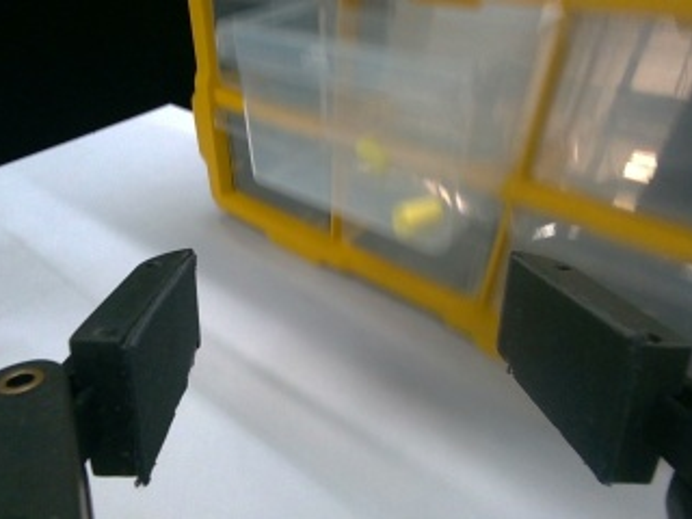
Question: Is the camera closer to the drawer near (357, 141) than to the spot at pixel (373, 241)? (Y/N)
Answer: Y.

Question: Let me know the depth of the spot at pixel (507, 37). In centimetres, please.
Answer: The camera is 22.7 cm from the spot at pixel (507, 37).

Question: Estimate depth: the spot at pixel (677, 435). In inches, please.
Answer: 2.8 in or so.

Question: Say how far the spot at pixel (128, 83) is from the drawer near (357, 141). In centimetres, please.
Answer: Approximately 123.0 cm.

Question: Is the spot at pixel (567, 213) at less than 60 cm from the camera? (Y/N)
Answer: Y.

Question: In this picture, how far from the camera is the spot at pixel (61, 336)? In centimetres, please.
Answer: The camera is 31.3 cm from the spot at pixel (61, 336).

